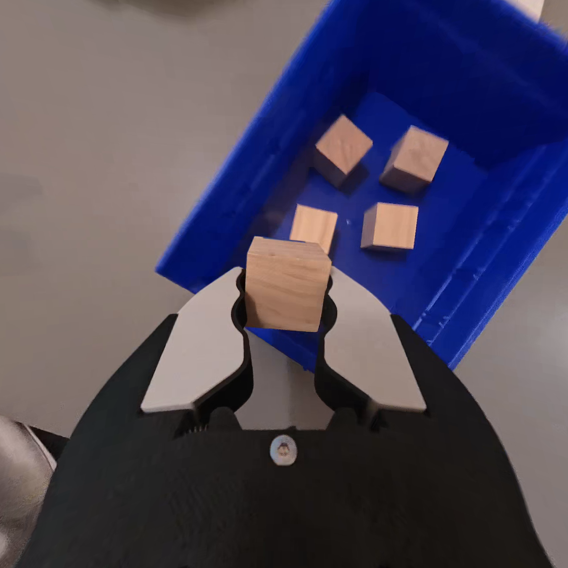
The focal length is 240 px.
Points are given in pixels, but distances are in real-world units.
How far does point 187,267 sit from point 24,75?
0.299m

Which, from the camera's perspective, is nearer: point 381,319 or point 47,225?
point 381,319

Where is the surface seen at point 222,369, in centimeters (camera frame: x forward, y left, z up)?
(7.1, 1.8, -2.5)

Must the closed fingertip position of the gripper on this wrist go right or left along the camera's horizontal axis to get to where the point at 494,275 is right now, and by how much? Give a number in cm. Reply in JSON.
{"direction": "right", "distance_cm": 15.7}

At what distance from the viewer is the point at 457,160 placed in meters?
0.258

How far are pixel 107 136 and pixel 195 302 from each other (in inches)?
11.13

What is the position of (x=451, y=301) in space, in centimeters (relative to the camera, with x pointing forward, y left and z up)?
(19.9, -14.0, -1.4)

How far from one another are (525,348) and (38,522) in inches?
16.61

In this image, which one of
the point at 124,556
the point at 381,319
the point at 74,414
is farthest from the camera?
the point at 74,414

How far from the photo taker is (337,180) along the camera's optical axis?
0.243 m

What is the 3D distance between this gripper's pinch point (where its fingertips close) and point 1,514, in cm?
46.5

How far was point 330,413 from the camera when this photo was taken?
277mm

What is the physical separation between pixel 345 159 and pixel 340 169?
0.033 ft

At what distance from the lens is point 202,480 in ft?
0.149

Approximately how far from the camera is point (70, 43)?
10.11 inches

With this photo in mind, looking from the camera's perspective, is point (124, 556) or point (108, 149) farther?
point (108, 149)

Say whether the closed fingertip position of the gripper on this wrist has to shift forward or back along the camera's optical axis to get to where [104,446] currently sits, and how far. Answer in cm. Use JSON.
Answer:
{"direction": "back", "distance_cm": 9.1}

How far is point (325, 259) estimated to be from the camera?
11.2 cm

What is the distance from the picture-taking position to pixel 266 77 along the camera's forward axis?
10.17 inches

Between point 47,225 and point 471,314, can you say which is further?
point 47,225

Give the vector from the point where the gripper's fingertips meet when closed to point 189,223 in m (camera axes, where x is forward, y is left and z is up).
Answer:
(0.020, 0.066, 0.035)

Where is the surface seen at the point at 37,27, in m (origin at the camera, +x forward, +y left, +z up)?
(0.256, 0.265, 0.275)

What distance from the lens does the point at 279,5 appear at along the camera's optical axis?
0.835 ft

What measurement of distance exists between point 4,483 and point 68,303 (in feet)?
0.815

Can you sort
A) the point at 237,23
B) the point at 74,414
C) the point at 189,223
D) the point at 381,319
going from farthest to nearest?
the point at 74,414
the point at 237,23
the point at 189,223
the point at 381,319

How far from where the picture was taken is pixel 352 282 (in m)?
0.112

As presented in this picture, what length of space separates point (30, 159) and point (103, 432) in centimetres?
35.9
